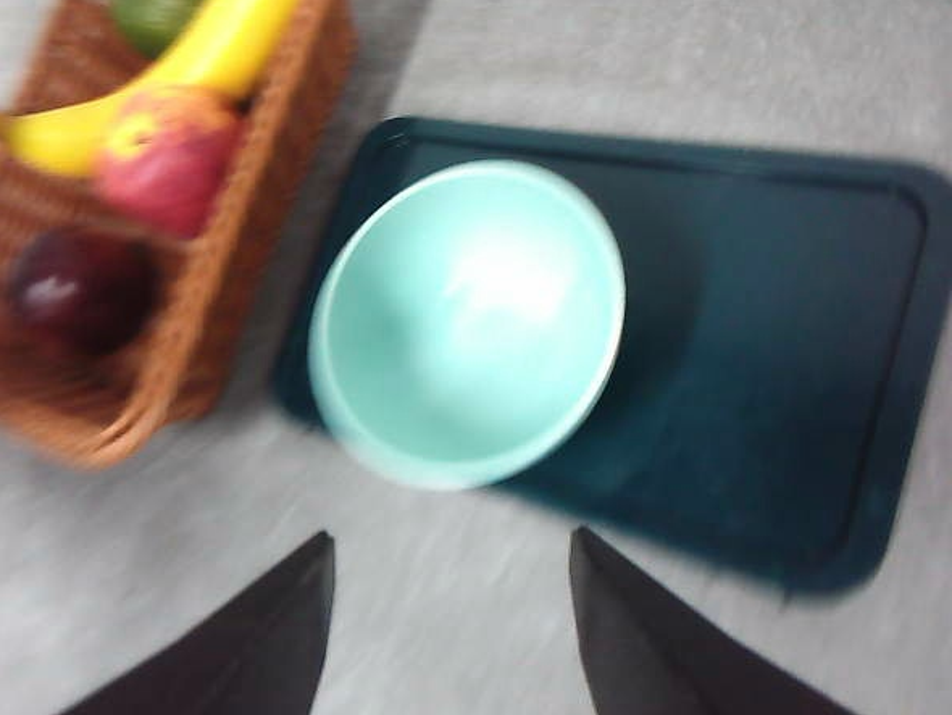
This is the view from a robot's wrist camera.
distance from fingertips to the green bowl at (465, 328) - 21 cm
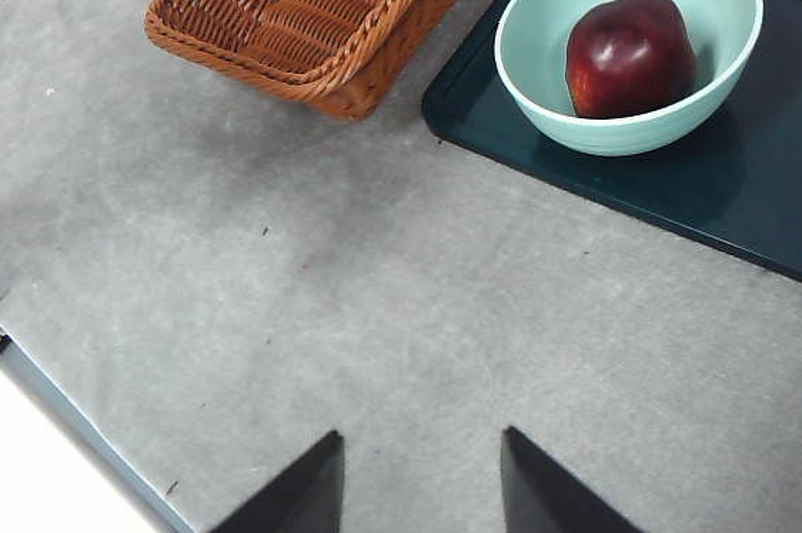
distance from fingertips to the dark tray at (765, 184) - 26 cm
